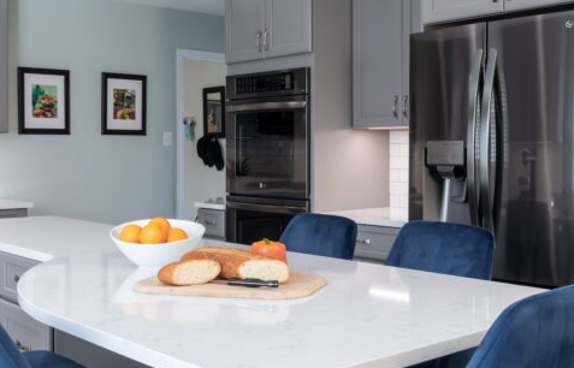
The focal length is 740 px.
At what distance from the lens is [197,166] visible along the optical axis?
700cm

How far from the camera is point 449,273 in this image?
221cm

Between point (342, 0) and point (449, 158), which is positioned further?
point (342, 0)

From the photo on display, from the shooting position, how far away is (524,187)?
2.90 metres

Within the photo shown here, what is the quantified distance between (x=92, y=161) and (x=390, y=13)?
2806mm

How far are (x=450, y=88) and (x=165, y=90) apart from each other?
3.40 meters

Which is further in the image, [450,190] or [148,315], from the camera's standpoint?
[450,190]

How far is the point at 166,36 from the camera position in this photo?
6087 millimetres

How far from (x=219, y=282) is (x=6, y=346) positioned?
0.65m

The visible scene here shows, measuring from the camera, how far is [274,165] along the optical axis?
4335mm

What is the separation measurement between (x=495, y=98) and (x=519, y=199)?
1.41ft

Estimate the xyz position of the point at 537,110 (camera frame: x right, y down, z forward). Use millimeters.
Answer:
(986, -291, 2836)

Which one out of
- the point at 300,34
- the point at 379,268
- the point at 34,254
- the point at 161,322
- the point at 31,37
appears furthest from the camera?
the point at 31,37

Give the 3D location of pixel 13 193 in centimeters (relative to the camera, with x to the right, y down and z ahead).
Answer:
(-194, 6, 538)

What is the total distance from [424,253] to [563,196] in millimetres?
807

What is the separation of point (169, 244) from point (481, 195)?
5.02ft

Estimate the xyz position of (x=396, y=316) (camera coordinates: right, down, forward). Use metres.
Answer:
(0.22, 0.27, 1.48)

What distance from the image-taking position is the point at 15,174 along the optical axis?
537cm

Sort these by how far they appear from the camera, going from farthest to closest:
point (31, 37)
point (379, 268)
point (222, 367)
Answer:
point (31, 37) > point (379, 268) > point (222, 367)

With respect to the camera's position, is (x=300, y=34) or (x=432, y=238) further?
(x=300, y=34)

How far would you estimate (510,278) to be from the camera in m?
2.96

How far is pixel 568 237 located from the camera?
2.77 metres

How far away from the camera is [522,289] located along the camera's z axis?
1837 millimetres
